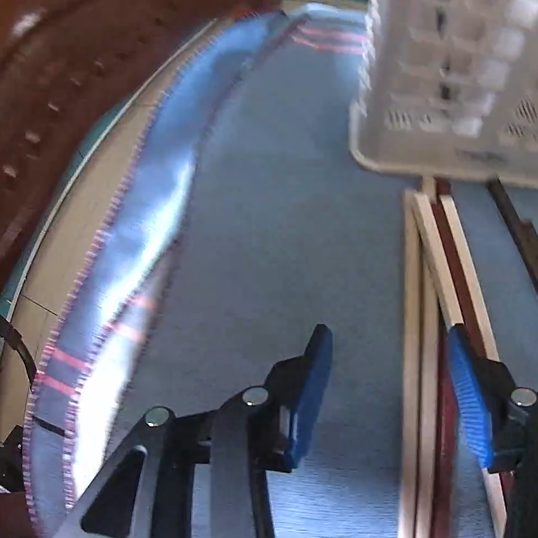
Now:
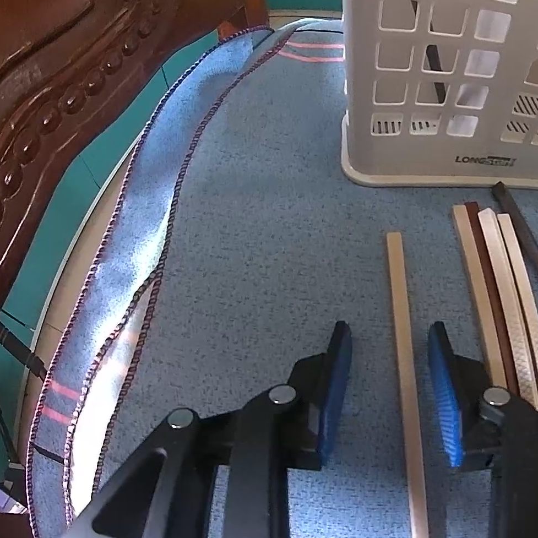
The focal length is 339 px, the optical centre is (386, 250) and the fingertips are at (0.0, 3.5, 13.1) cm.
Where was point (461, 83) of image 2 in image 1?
[472, 88]
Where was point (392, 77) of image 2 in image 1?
[411, 76]
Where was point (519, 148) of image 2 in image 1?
[513, 150]
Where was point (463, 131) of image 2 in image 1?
[468, 130]
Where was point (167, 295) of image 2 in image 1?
[185, 263]
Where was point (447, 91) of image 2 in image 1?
[459, 94]
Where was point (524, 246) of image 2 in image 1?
[516, 240]
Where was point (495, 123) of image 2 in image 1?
[497, 126]
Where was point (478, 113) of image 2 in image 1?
[483, 116]
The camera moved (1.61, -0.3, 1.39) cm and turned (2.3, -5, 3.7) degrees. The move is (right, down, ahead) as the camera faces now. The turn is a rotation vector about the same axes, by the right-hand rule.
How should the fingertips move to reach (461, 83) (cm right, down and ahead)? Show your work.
In image 1: (472, 88)
Lens distortion: large, but it mostly cancels out here
With the camera's turn undone = (472, 88) rotated by (-2.3, 5, -3.7) degrees = (492, 94)
Disparity in x = 492 - 461 = 31 px
Pixels from centre = 492 - 386 = 106 px
Depth = (focal length * move right - pixels from centre * move ahead) / disparity = (339 * 1.61 - 106 * 1.39) / 31 = (545.79 - 147.34) / 31 = 398.45 / 31 = 12.9 cm
Right of the camera ~ 3.2 cm
Down from the camera ~ -7.1 cm
Offset = (right, down, depth) - fingertips = (3.2, -7.1, 12.9) - (0.0, 3.5, 13.1) = (3.2, -10.6, -0.2) cm
Between the fingers? no
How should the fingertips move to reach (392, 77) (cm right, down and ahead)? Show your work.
In image 1: (411, 76)
Lens distortion: large, but it mostly cancels out here
With the camera's turn undone = (411, 76) rotated by (-2.3, 5, -3.7) degrees = (429, 89)
Disparity in x = 429 - 392 = 37 px
Pixels from centre = 429 - 386 = 43 px
Depth = (focal length * move right - pixels from centre * move ahead) / disparity = (339 * 1.61 - 43 * 1.39) / 37 = (545.79 - 59.77) / 37 = 486.02 / 37 = 13.1 cm
Right of the camera ~ 0.2 cm
Down from the camera ~ -7.4 cm
Offset = (right, down, depth) - fingertips = (0.2, -7.4, 13.1) - (0.0, 3.5, 13.1) = (0.2, -10.9, 0.0) cm
Between the fingers? no
